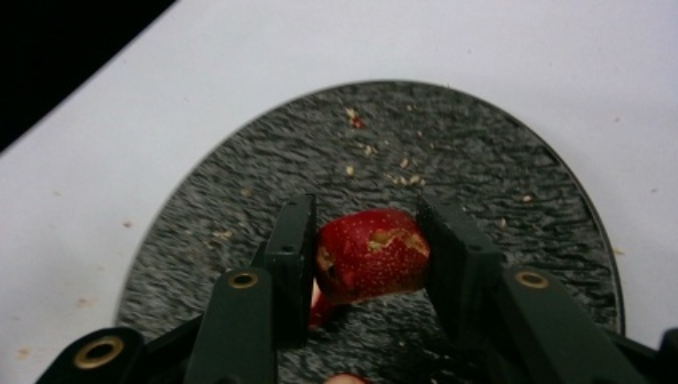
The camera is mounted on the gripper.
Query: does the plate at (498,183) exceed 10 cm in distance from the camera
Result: Yes.
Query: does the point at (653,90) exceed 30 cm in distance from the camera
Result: No.
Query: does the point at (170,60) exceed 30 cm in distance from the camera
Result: Yes.
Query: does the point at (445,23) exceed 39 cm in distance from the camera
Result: No.
